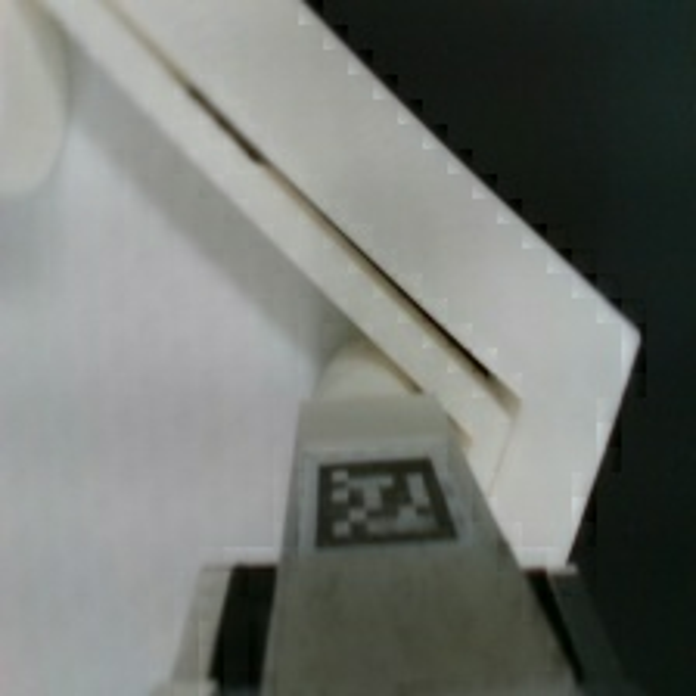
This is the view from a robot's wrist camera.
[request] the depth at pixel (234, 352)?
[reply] 14.1 cm
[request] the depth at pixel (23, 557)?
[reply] 14.9 cm
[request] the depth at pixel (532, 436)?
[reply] 11.3 cm
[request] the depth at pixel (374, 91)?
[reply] 10.8 cm
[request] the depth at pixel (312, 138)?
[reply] 10.9 cm
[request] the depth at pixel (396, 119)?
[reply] 10.8 cm
